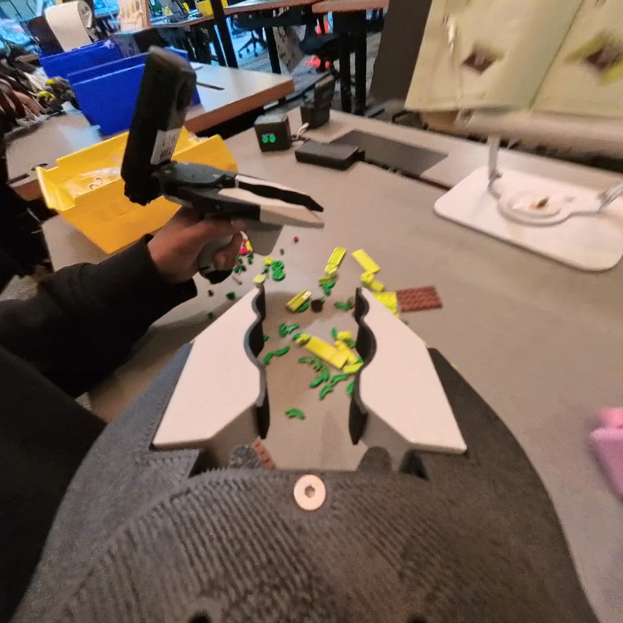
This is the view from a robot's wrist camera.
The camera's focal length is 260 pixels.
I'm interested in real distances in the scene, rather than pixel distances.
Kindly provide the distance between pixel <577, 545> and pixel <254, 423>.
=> 25.6 centimetres
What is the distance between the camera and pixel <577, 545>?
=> Around 17.7 centimetres.
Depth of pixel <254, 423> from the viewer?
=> The camera is 7.1 centimetres from pixel <254, 423>.
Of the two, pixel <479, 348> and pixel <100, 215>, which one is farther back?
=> Pixel <100, 215> is deeper.
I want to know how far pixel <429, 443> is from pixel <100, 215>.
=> Looks like 53.9 centimetres.
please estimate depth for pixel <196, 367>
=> About 8.2 centimetres.
